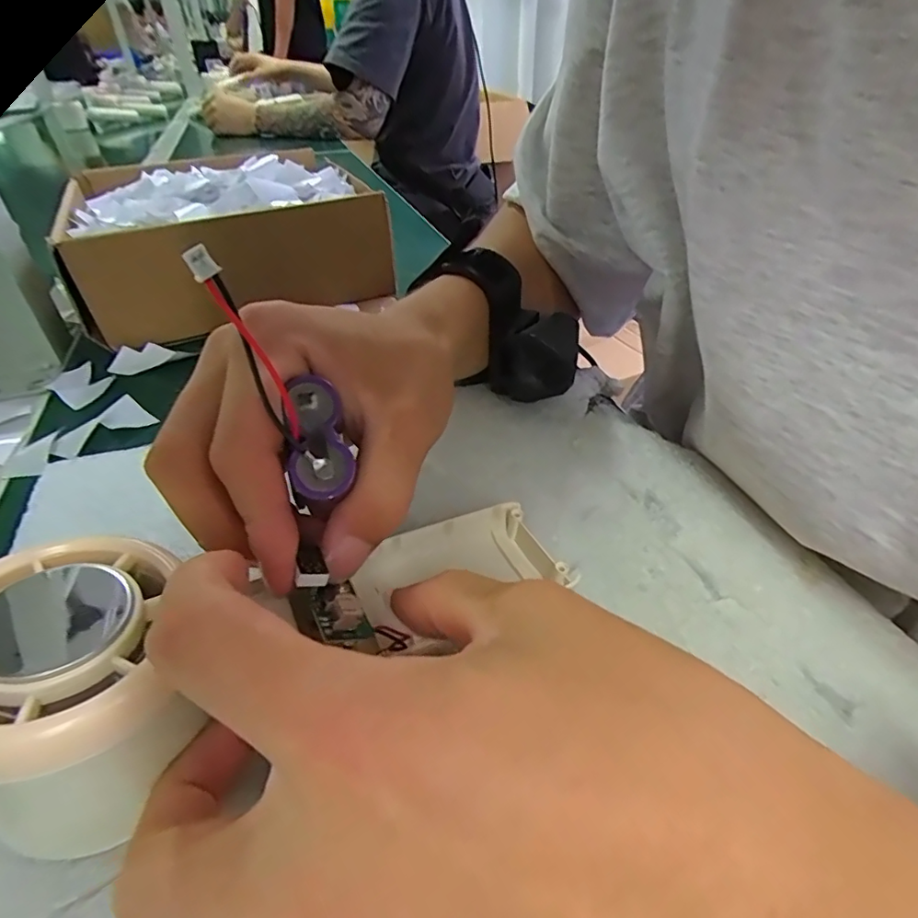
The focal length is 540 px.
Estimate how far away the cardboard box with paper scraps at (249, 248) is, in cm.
40.5
